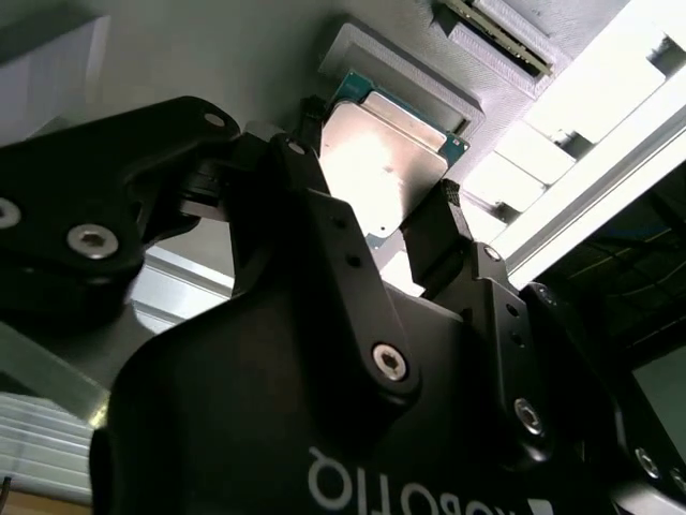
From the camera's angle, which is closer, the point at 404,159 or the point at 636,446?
the point at 636,446

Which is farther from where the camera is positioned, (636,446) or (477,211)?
(477,211)

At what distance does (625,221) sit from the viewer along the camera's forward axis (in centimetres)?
112.9

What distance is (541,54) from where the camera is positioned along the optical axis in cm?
11.8

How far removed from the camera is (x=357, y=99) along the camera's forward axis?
0.141 meters

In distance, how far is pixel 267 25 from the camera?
0.139m

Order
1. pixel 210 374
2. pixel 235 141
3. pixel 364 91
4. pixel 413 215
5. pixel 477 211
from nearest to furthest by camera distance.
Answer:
pixel 210 374 → pixel 235 141 → pixel 364 91 → pixel 413 215 → pixel 477 211

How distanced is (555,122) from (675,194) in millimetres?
1172

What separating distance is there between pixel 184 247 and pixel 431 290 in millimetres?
124

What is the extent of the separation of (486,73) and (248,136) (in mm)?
86

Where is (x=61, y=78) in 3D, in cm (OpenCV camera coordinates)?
(-8.9, -5.7, 13.4)

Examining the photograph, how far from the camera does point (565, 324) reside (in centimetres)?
11.4

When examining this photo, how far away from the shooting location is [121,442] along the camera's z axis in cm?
5.4

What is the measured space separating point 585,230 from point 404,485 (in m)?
0.175

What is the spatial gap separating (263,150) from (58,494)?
39.63 inches

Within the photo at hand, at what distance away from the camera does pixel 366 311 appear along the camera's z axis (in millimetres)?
75

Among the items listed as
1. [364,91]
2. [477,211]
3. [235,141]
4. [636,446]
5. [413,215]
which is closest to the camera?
[636,446]

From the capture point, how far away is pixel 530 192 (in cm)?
18.5

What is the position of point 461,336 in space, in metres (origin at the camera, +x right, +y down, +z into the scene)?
(0.028, 0.018, 0.097)

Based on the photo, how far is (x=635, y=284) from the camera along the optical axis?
1.310m

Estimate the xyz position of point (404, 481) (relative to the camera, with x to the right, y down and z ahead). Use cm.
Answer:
(1.0, 3.4, 6.3)

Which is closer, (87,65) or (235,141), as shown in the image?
(235,141)

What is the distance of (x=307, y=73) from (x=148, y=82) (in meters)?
0.058
